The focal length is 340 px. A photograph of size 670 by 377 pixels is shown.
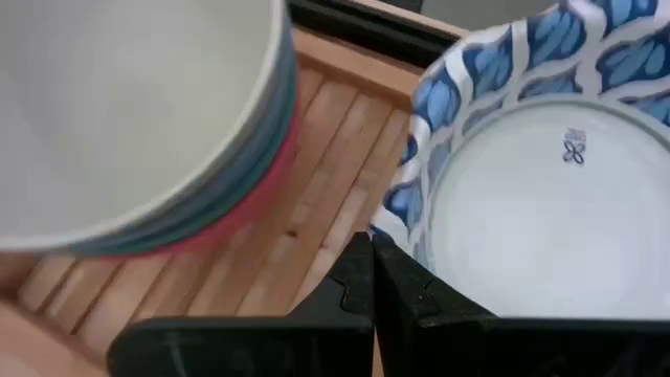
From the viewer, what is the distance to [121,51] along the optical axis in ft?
0.531

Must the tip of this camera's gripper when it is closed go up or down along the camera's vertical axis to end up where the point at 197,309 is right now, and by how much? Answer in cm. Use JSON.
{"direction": "down", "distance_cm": 5.3}

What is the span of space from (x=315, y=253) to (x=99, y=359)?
13.4cm

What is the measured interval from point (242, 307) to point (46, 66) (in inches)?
5.99

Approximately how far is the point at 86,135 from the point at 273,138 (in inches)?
3.95

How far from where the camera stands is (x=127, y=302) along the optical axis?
0.669ft

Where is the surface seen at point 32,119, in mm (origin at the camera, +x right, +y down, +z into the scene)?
(-136, -31, 147)

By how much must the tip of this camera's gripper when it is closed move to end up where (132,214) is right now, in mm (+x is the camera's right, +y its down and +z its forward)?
(-74, -11, -8)

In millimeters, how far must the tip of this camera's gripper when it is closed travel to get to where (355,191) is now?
108

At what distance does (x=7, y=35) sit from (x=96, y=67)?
1.19 inches

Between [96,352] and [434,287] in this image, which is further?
[96,352]

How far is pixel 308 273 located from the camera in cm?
19.9

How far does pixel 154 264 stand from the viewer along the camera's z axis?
0.209 meters

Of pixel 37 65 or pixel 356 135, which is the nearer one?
pixel 37 65

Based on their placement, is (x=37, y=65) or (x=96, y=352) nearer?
(x=37, y=65)

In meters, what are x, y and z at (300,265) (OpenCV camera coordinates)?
(-0.024, 0.045, 0.202)

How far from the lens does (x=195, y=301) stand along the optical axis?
20.2cm

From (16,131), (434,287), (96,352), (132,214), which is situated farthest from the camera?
(96,352)

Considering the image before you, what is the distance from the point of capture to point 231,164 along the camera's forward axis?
114mm

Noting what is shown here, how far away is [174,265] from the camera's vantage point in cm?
20.9

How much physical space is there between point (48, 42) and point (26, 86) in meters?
0.021

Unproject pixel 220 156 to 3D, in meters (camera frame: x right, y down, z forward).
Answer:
(-0.038, -0.010, 0.106)

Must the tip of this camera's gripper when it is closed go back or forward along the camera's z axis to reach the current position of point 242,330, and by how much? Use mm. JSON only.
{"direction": "back", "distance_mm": 76}

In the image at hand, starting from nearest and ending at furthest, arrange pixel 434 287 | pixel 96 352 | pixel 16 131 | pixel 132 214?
pixel 434 287
pixel 132 214
pixel 16 131
pixel 96 352

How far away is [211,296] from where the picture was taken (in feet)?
0.661

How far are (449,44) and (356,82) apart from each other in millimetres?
67

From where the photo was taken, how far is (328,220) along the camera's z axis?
0.684 feet
